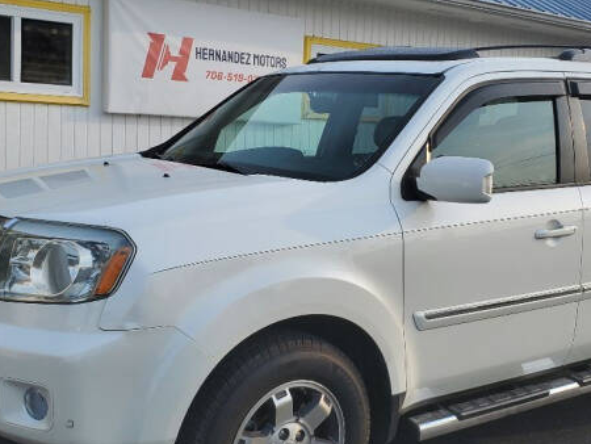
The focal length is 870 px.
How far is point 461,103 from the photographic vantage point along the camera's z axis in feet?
12.6

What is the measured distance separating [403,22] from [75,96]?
4.47 metres

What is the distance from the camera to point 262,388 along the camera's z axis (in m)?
3.13

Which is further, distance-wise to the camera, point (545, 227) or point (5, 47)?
point (5, 47)

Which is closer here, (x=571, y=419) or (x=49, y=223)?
(x=49, y=223)

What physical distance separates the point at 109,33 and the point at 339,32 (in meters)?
2.98

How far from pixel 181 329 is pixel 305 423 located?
726mm

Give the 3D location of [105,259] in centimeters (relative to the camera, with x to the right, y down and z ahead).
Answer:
(-63, 12, 292)

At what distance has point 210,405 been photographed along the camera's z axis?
3021 mm

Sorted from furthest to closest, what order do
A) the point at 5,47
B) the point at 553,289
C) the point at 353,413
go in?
the point at 5,47
the point at 553,289
the point at 353,413

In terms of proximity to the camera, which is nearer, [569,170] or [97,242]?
[97,242]

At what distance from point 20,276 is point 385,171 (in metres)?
1.47

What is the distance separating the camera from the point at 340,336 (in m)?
3.47

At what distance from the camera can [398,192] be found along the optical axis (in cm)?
354

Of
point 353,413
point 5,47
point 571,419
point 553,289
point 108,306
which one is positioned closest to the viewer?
point 108,306

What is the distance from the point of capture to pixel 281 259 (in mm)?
3163

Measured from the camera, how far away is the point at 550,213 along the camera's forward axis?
13.1 ft

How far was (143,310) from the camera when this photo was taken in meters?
2.86

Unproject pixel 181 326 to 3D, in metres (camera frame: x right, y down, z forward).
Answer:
(-0.38, 0.35, 2.92)

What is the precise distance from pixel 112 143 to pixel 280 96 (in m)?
4.37

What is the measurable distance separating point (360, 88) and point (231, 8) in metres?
5.41

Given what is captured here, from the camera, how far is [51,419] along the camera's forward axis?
2880 mm

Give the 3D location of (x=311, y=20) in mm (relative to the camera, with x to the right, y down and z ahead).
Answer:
(190, -2305, 9930)
